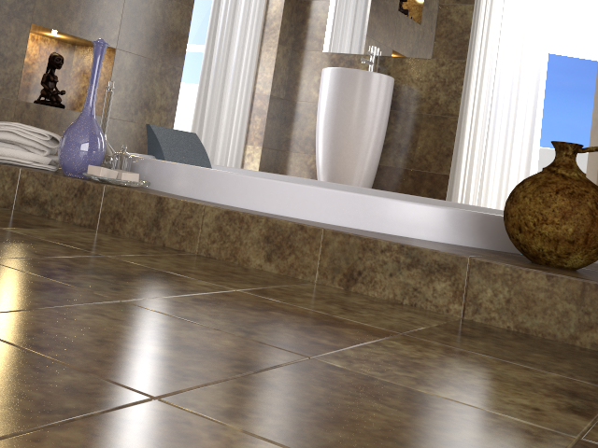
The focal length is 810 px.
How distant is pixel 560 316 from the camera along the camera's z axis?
5.36 ft

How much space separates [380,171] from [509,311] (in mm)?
3614

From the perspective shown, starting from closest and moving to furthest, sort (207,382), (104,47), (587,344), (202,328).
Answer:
(207,382), (202,328), (587,344), (104,47)

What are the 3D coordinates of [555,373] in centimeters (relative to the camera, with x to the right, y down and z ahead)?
(38, 22, 132)

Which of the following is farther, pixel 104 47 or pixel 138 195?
pixel 104 47

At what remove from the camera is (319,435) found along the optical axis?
817 millimetres

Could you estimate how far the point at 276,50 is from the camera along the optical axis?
540cm

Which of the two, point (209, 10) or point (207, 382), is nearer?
point (207, 382)

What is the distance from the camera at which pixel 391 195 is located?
3734mm

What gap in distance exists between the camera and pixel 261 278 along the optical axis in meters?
1.80

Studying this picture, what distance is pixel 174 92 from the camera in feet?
14.7

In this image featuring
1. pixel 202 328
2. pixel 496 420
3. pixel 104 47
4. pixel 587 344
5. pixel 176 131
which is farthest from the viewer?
pixel 176 131

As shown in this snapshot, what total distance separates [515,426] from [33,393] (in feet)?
1.74

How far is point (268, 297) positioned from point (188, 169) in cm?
76

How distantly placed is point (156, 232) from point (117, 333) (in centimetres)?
104

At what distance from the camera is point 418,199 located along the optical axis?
3.70m

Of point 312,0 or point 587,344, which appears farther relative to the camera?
point 312,0

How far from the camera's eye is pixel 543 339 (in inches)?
64.3

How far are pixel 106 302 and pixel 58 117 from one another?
2712 millimetres

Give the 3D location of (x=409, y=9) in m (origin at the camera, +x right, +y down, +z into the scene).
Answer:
(0.73, -1.38, 5.16)

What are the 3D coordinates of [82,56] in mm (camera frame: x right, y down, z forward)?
(-1138, -869, 4113)

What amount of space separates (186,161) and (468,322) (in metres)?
1.84

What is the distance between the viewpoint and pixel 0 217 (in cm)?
209
